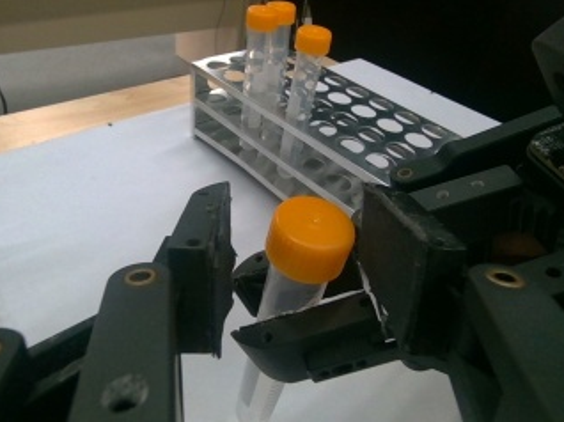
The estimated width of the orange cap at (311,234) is 20 millimetres.
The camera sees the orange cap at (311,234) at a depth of 92 millimetres.
